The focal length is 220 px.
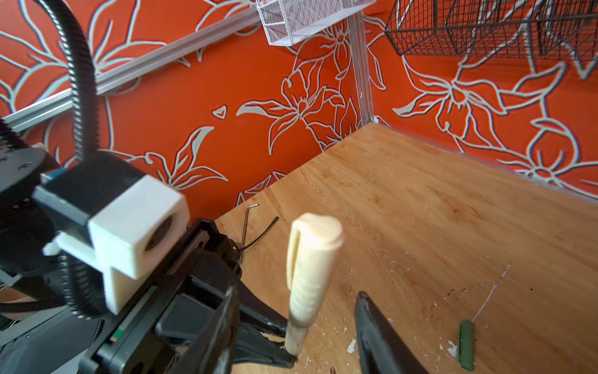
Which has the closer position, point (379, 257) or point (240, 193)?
point (379, 257)

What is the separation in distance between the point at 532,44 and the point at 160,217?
1.982ft

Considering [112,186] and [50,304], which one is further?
[50,304]

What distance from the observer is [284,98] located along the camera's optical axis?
686 mm

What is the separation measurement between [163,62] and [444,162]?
2.358 ft

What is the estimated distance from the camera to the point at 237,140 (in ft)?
2.213

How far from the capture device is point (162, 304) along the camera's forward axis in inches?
5.29

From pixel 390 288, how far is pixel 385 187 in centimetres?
24.9

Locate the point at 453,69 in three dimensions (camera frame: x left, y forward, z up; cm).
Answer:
(-36.7, 51.7, 26.2)

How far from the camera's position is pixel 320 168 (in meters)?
0.720

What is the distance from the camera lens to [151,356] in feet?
0.425

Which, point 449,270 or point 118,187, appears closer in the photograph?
point 118,187

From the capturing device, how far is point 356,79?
77.5 centimetres

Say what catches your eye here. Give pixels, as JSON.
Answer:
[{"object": "beige cap", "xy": [311, 259]}]

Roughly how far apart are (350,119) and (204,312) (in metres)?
0.815

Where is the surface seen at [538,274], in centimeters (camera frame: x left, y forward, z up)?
(-37.3, 35.2, -12.6)

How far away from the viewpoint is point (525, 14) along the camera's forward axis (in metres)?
0.371

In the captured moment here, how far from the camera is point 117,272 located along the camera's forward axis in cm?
10.4
